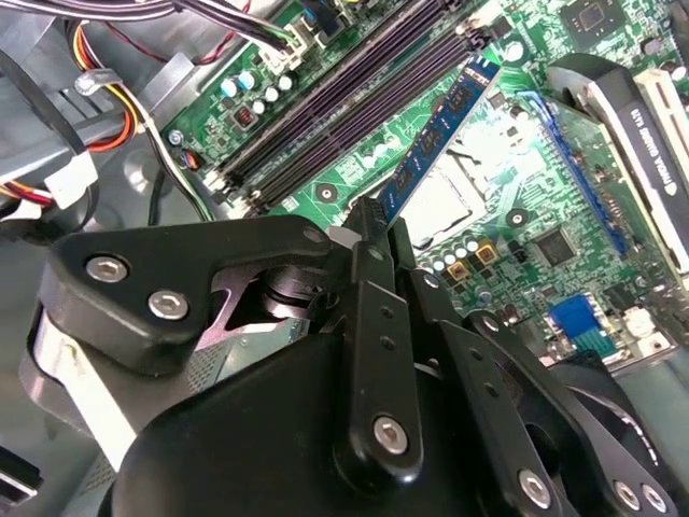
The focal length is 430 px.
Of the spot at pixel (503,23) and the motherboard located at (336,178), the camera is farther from the motherboard located at (336,178).
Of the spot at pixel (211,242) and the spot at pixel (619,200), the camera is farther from the spot at pixel (619,200).
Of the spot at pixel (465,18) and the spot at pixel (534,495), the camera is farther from the spot at pixel (465,18).
